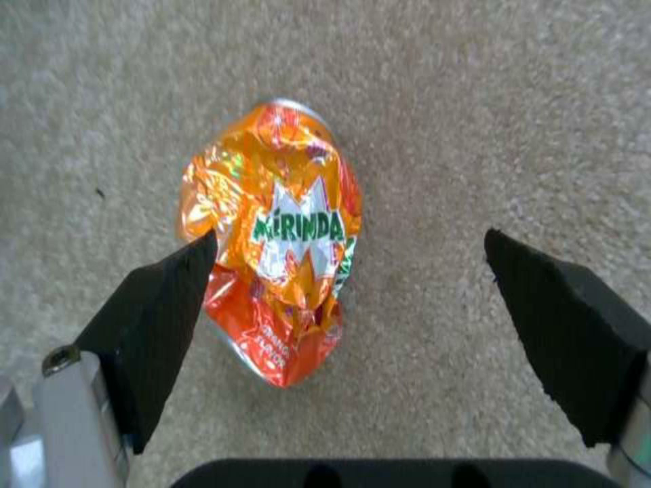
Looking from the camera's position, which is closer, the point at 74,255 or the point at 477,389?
the point at 477,389

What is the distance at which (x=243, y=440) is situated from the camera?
18.3 centimetres

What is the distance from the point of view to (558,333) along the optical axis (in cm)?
9.0

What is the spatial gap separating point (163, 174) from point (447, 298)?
0.600 feet

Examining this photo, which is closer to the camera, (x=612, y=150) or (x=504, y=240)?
(x=504, y=240)

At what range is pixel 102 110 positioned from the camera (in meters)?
0.229

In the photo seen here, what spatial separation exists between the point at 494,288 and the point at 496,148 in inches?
2.22

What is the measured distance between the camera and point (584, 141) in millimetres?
167

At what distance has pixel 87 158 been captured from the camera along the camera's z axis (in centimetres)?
22.6

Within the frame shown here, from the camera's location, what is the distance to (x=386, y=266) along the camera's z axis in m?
0.179

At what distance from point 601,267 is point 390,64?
0.135m

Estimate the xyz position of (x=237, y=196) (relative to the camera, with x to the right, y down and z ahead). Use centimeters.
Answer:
(-3.9, -1.4, 14.4)

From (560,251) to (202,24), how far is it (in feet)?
0.779

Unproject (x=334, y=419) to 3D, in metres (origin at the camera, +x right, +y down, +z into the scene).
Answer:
(0.005, 0.073, 0.175)

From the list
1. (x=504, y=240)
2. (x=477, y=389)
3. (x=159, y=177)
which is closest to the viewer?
(x=504, y=240)

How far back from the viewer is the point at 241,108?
0.208 meters

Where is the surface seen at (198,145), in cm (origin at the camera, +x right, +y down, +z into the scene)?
(-8.2, -4.5, 21.1)

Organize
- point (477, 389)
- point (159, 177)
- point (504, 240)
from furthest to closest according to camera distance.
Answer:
point (159, 177) → point (477, 389) → point (504, 240)

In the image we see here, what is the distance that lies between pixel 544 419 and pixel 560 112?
11.7cm

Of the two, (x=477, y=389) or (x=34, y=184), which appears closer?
(x=477, y=389)

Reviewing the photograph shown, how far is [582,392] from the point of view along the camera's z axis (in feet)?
0.267

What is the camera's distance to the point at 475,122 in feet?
0.586

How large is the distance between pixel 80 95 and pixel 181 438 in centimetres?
19.3
